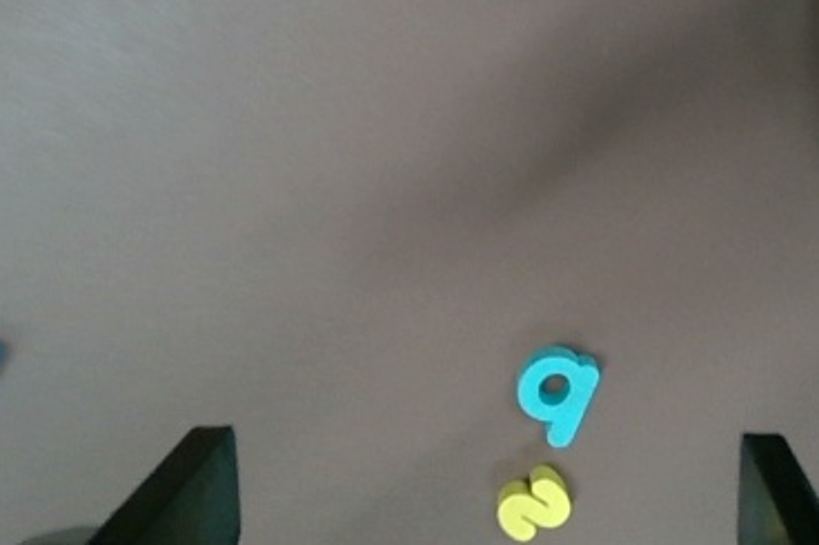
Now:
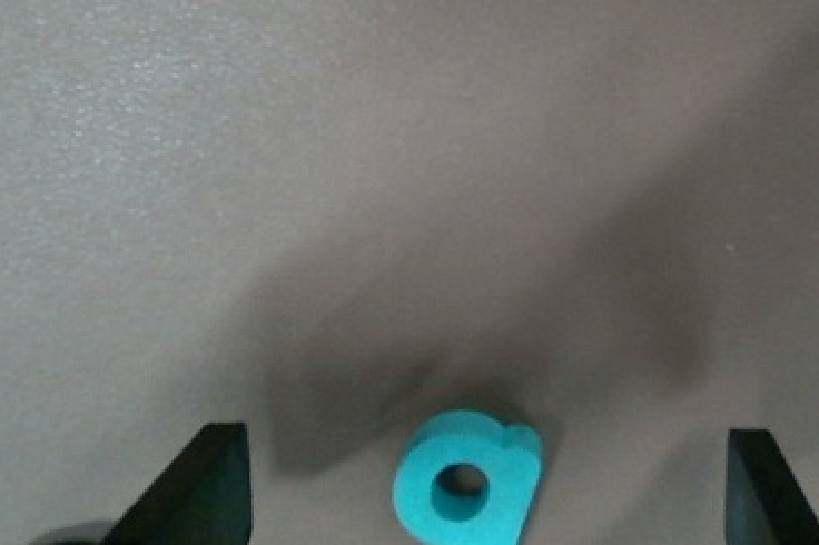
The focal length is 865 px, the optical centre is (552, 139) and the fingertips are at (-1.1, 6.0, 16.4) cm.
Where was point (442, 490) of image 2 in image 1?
[544, 389]
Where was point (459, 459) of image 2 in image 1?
[555, 371]
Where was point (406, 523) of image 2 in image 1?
[522, 404]
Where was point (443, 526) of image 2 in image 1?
[542, 407]
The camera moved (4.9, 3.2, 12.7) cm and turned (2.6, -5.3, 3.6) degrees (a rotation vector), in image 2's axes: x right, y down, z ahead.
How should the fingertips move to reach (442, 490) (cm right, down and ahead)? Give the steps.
Same point in image 1: (544, 389)
Lens distortion: small
With the camera's turn undone = (544, 389) rotated by (-2.6, 5.3, -3.6) degrees = (642, 431)
Shift in x = 642 − 442 = 200 px
Pixels from centre = 642 − 552 = 90 px
Depth = (focal length × move right − pixels from centre × move ahead) / shift = (865 × 4.9 − 90 × 12.7) / 200 = (4238.5 − 1143) / 200 = 3095.5 / 200 = 15.5 cm
Right of the camera = (x − centre x) × depth / focal length = (442 − 552) × 15.5 / 865 = -2.0 cm
Down from the camera = (y − centre y) × depth / focal length = (490 − 139) × 15.5 / 865 = 6.3 cm
Offset = (right, down, depth) − fingertips = (-2.0, 6.3, 15.5) − (-1.1, 6.0, 16.4) = (-0.9, 0.3, -0.9) cm
Is that point where the fingertips would close? yes
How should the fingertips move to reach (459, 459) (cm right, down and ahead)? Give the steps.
Same point in image 1: (555, 371)
Lens distortion: small
With the camera's turn undone = (555, 371) rotated by (-2.6, 5.3, -3.6) degrees = (652, 412)
Shift in x = 652 − 459 = 193 px
Pixels from centre = 652 − 552 = 100 px
Depth = (focal length × move right − pixels from centre × move ahead) / shift = (865 × 4.9 − 100 × 12.7) / 193 = (4238.5 − 1270) / 193 = 2968.5 / 193 = 15.4 cm
Right of the camera = (x − centre x) × depth / focal length = (459 − 552) × 15.4 / 865 = -1.7 cm
Down from the camera = (y − centre y) × depth / focal length = (459 − 139) × 15.4 / 865 = 5.7 cm
Offset = (right, down, depth) − fingertips = (-1.7, 5.7, 15.4) − (-1.1, 6.0, 16.4) = (-0.6, -0.3, -1.0) cm
Is that point where the fingertips would close? yes
